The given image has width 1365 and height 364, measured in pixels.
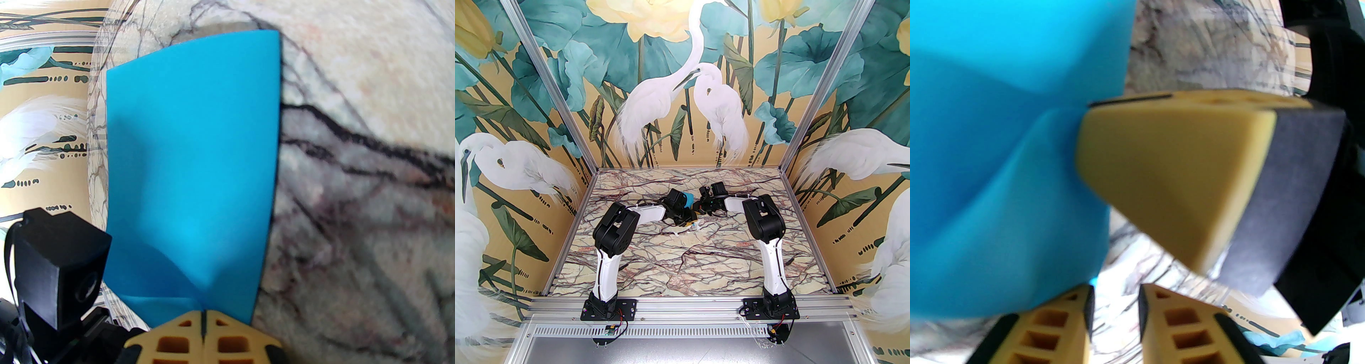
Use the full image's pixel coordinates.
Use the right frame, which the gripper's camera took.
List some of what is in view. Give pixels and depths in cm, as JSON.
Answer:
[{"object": "sheet", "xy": [998, 160], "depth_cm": 4.8}]

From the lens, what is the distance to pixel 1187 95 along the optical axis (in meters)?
0.051

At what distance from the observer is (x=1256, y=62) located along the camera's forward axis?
0.497ft

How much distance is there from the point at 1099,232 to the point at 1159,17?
8.0 centimetres

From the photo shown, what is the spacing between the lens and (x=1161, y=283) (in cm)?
14.5

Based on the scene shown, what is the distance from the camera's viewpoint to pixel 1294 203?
0.037m

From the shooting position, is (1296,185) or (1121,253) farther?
(1121,253)

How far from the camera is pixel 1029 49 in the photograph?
0.044 m

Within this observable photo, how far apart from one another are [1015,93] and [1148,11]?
5.4 cm

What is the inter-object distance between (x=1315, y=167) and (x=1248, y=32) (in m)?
0.152

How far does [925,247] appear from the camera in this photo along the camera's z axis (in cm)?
3.9

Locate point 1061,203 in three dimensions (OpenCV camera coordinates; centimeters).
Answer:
(-1.5, 0.8, 6.6)

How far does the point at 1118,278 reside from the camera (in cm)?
10.4

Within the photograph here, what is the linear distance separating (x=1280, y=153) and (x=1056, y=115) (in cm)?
4.9

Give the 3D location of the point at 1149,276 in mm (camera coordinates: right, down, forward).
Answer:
(19, 59, 127)

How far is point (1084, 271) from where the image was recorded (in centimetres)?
8.4

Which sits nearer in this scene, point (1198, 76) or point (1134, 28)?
point (1134, 28)

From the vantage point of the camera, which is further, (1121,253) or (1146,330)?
(1121,253)
